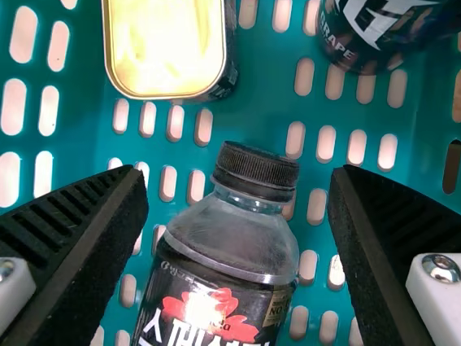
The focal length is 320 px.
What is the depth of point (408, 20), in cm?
9.5
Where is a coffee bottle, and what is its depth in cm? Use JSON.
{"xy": [219, 281], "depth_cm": 12.4}
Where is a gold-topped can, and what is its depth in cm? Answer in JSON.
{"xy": [167, 24], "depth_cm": 14.0}
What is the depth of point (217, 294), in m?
0.124
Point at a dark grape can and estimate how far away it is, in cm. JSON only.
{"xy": [390, 8], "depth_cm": 9.2}
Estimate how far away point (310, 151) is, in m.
0.188
